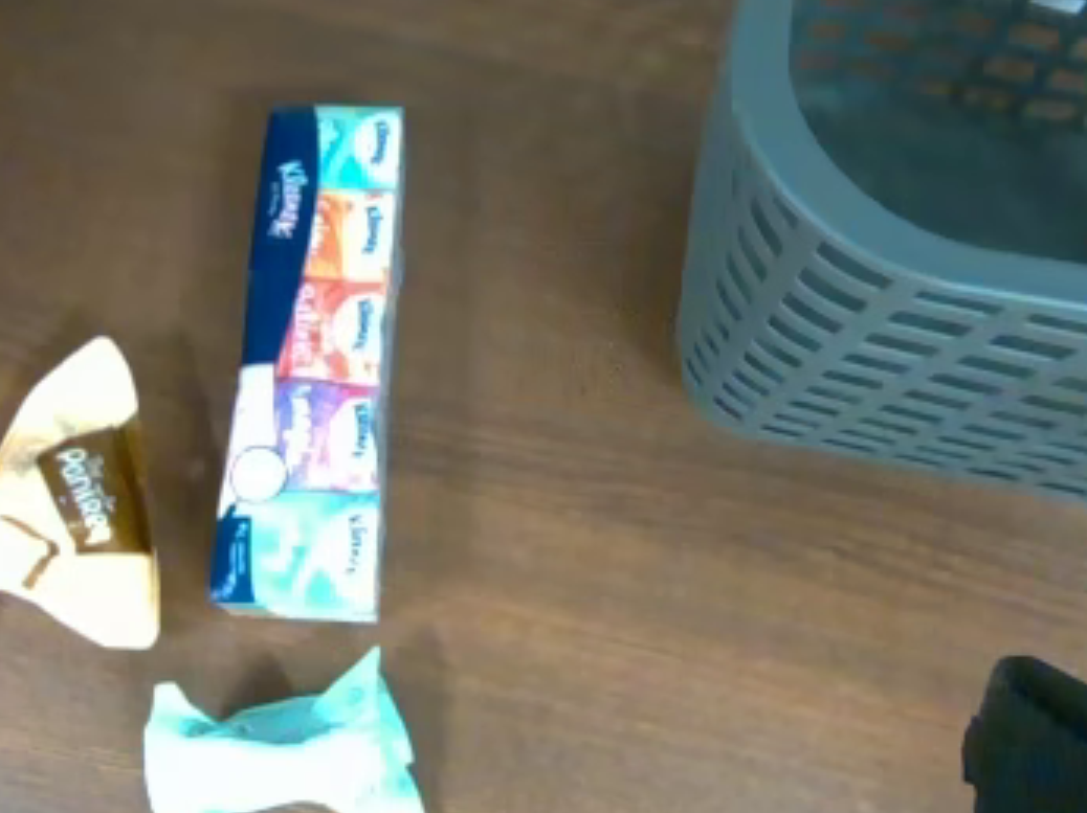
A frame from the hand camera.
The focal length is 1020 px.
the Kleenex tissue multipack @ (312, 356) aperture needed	71mm.
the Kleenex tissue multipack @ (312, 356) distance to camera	493mm.
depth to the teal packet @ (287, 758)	430mm.
